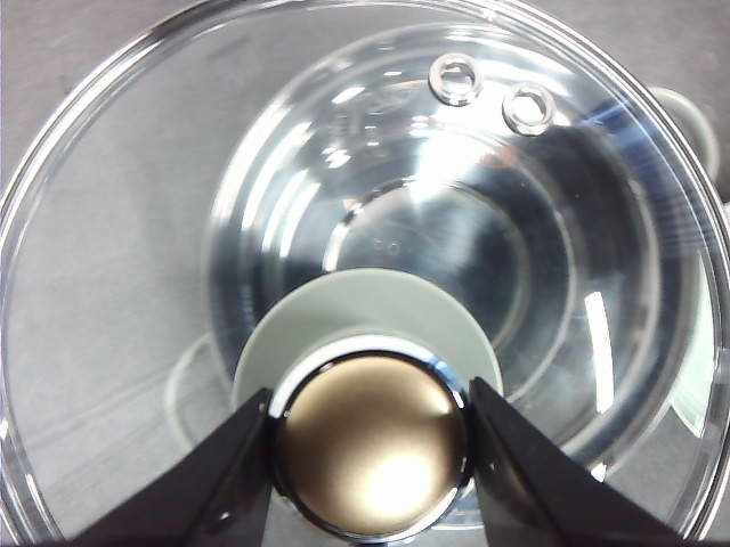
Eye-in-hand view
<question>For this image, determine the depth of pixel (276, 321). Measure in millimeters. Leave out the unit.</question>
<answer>126</answer>
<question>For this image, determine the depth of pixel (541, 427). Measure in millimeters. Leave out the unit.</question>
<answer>262</answer>
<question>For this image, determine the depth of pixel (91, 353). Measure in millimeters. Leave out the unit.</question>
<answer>371</answer>
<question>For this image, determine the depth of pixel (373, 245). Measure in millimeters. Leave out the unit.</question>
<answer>344</answer>
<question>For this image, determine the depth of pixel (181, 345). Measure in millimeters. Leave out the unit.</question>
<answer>375</answer>
